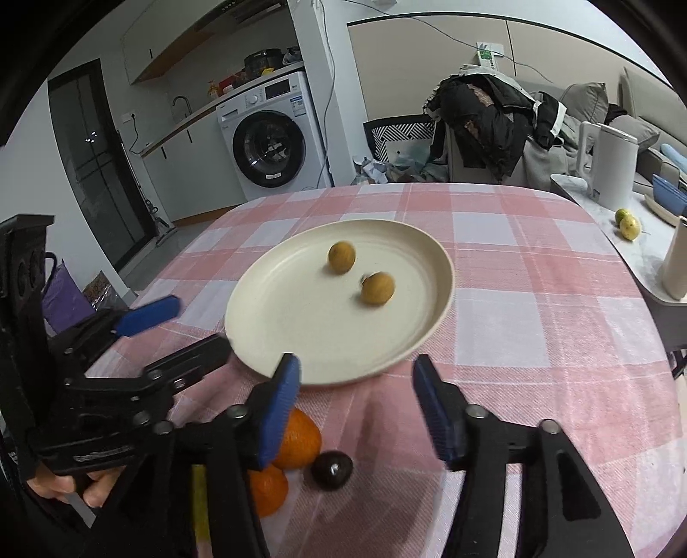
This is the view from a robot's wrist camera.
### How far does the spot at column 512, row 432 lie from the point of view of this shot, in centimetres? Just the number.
6.7

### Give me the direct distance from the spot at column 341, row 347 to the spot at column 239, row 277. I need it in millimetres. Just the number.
184

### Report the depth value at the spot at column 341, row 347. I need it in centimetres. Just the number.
19.1

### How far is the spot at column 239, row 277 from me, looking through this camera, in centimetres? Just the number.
30.2

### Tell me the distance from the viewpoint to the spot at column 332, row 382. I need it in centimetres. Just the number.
14.8

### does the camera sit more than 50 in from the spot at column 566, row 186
No

